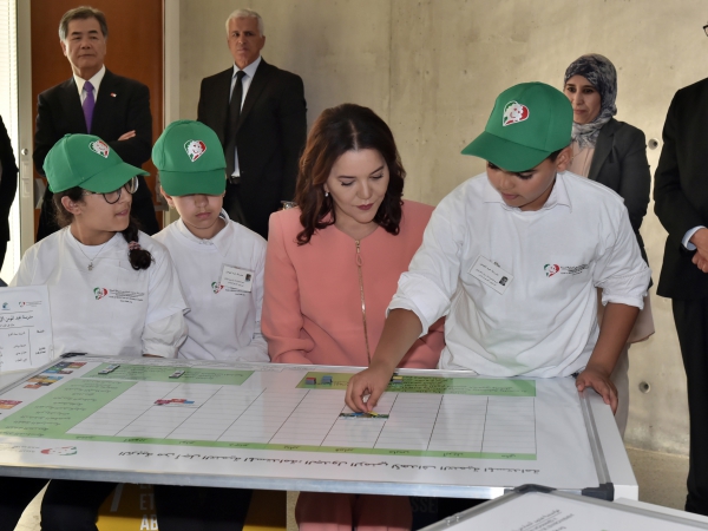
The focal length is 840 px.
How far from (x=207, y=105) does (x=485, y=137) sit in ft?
10.7

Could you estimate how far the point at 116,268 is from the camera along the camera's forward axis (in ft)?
8.00

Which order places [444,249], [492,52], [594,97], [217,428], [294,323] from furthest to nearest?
[492,52] → [594,97] → [294,323] → [444,249] → [217,428]

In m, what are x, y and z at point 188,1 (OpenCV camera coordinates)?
(-1.12, -1.79, 5.68)

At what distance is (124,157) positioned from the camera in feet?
12.6

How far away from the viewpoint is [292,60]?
520 centimetres

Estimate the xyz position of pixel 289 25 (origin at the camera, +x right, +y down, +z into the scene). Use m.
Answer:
(-0.40, -1.48, 5.18)

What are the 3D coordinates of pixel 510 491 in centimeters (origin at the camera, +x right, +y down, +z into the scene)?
(25, 36, 133)

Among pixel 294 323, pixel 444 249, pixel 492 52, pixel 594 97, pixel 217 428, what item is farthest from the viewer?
pixel 492 52

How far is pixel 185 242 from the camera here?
2.71 meters

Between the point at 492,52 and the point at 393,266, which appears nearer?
the point at 393,266

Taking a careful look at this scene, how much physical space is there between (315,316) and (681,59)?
2.05m

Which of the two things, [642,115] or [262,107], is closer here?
[642,115]

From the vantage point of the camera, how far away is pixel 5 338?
2041mm

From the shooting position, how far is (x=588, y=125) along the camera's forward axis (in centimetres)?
328

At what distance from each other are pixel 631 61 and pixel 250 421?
2.70 meters

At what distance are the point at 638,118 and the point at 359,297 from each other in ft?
6.20

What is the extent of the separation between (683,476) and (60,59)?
172 inches

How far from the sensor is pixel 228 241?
2.75m

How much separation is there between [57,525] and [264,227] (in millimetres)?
2801

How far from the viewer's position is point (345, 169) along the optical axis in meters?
2.32

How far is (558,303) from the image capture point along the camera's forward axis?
1.98m

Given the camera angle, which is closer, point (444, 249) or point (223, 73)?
point (444, 249)
